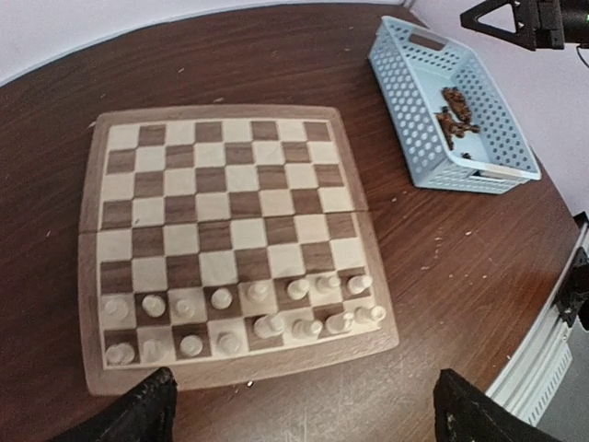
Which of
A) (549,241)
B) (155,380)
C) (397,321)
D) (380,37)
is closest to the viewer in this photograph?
(155,380)

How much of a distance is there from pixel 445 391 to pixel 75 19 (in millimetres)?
584

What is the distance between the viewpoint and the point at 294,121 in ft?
1.12

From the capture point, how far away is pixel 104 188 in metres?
0.26

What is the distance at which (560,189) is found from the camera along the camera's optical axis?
55.8 cm

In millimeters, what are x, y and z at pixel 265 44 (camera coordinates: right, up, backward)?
(-58, 288, -421)

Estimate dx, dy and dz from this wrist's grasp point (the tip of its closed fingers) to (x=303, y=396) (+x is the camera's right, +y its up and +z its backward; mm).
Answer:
(-1, -102, -168)

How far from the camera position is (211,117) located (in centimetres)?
31.5

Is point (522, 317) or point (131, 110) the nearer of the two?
point (131, 110)

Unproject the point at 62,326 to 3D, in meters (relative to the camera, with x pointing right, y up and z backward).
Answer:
(-0.226, -0.090, -0.221)

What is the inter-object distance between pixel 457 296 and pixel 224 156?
317 mm

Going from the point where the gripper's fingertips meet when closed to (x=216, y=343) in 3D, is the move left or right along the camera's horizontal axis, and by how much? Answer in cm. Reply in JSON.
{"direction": "left", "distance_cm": 7.2}

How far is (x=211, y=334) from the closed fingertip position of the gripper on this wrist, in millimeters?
167

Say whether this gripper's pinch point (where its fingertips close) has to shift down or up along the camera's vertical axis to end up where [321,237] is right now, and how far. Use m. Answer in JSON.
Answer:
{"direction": "up", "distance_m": 0.046}

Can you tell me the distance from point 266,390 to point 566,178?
756 millimetres

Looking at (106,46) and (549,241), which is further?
(549,241)

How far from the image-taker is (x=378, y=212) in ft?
1.17

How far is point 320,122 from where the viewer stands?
0.35 m

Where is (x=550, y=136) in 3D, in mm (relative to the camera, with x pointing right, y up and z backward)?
(572, 216, -536)

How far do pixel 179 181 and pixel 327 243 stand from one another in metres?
0.15

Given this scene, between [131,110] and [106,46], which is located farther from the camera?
[106,46]

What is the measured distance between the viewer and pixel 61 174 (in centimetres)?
26.9

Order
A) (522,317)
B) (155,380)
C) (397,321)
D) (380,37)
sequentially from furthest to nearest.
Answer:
1. (380,37)
2. (522,317)
3. (397,321)
4. (155,380)

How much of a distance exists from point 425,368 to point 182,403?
25.1 centimetres

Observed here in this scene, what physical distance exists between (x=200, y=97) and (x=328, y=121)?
164mm

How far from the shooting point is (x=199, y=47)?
38.5cm

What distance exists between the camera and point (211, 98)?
35.5 centimetres
